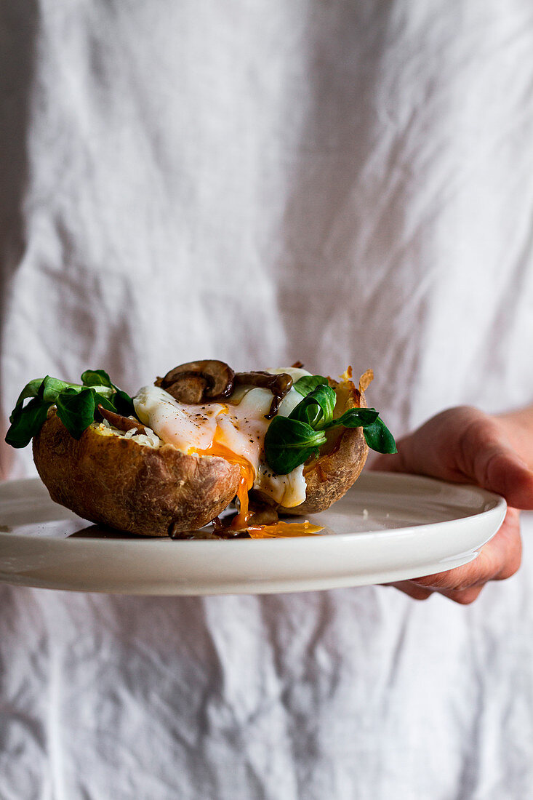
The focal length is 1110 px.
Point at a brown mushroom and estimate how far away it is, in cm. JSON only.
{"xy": [198, 382], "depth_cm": 45.3}
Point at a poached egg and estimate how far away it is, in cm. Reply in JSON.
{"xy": [228, 434], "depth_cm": 42.3}
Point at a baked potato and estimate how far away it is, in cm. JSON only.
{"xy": [198, 446], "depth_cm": 41.1}
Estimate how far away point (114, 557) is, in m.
0.35
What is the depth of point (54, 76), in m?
0.62
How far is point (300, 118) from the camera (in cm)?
66.2
